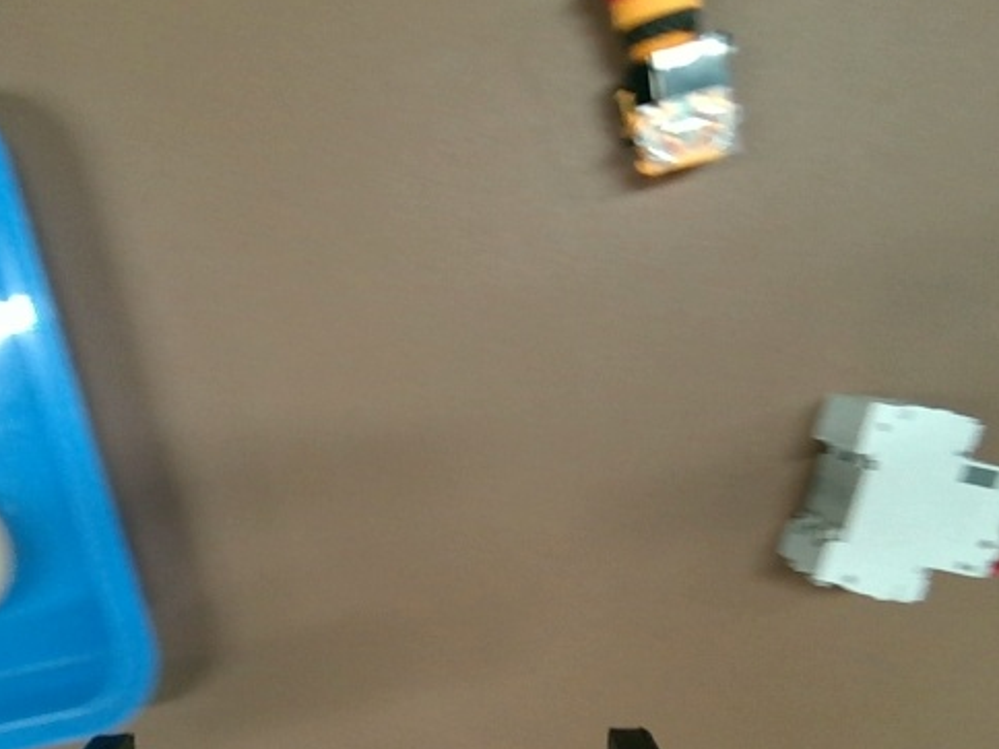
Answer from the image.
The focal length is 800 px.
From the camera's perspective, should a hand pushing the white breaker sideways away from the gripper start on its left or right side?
Left.

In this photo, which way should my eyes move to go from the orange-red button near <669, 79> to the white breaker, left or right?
Right.

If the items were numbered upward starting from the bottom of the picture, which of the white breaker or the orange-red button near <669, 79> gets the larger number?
The orange-red button.

